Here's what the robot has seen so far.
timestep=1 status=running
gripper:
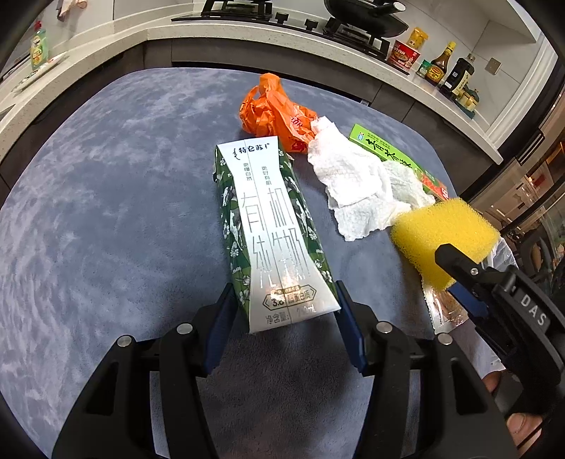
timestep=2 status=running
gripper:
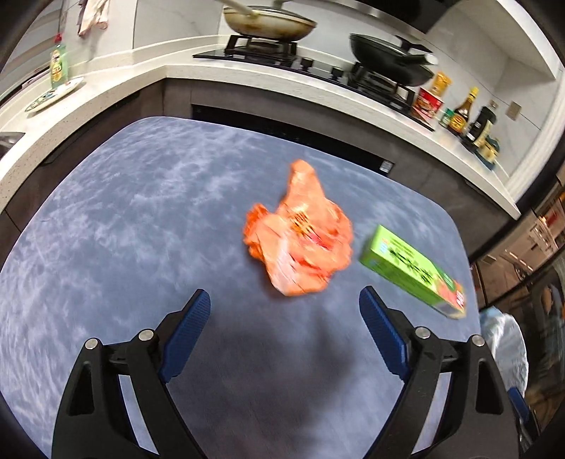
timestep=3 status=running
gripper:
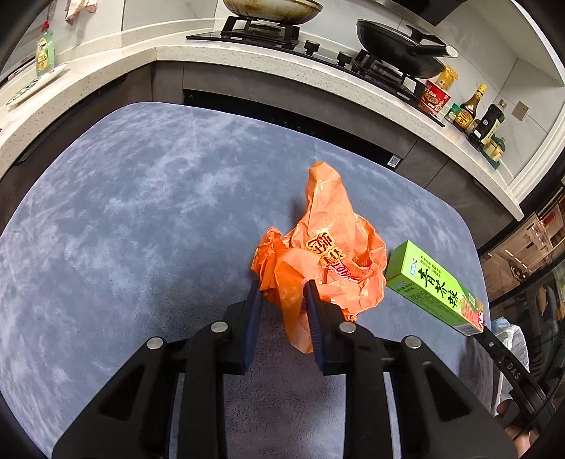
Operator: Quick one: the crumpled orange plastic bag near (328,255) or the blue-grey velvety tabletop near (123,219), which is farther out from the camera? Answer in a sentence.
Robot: It's the blue-grey velvety tabletop.
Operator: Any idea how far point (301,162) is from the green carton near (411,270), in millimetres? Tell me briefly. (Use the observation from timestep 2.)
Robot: Best guess: 160 millimeters.
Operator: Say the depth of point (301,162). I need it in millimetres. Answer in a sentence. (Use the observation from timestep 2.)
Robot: It's about 209 millimeters away.
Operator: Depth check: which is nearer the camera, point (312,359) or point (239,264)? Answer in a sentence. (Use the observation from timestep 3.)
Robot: The nearer one is point (312,359).
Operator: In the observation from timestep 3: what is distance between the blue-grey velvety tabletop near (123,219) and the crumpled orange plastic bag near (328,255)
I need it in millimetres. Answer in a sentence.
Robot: I get 172 millimeters.
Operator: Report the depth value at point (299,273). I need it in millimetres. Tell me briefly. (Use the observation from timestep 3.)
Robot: Approximately 108 millimeters.
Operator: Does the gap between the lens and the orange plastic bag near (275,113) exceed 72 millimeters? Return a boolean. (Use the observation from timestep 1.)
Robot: True
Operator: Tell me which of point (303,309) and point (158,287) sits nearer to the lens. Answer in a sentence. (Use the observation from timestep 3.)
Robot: It's point (303,309).
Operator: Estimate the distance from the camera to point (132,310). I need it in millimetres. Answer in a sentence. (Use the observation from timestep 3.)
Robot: It's 119 millimeters away.
